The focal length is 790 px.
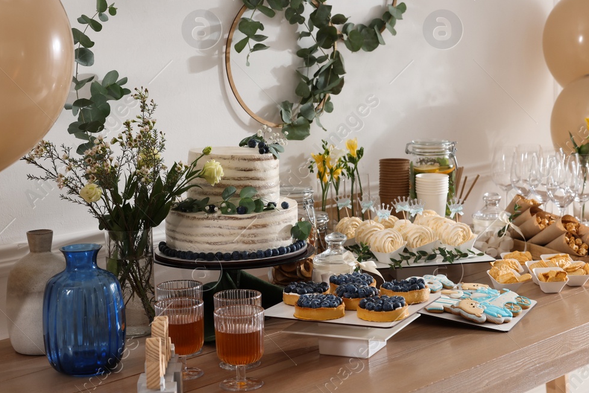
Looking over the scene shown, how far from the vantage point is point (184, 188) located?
173cm

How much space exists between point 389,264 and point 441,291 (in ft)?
0.67

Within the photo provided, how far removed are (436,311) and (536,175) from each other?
97 centimetres

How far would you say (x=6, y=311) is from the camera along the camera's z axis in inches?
65.0

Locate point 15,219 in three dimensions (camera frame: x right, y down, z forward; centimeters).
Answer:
(-66, 5, 188)

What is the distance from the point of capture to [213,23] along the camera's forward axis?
2.21 m

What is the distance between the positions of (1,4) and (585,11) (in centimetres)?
221

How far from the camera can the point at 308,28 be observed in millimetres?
2407

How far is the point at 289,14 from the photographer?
233cm

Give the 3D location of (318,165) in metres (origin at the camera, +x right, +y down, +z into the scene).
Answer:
(0.07, -0.09, 2.38)

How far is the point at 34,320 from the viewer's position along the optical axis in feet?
5.38

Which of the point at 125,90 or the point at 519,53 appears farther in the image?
the point at 519,53

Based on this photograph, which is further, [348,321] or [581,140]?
[581,140]

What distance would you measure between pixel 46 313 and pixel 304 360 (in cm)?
50

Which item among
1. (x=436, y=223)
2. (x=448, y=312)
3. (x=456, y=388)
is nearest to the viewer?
(x=456, y=388)

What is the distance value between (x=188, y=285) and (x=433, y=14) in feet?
5.46

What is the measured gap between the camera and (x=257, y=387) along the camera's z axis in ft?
4.68

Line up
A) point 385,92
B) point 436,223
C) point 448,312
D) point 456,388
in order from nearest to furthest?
point 456,388 → point 448,312 → point 436,223 → point 385,92

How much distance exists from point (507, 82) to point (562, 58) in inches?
10.2

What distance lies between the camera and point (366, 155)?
266 cm

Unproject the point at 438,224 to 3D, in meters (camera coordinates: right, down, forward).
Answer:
(0.39, 0.08, 2.11)

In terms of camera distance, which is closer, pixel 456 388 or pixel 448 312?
pixel 456 388

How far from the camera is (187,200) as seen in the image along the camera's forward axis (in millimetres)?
1782
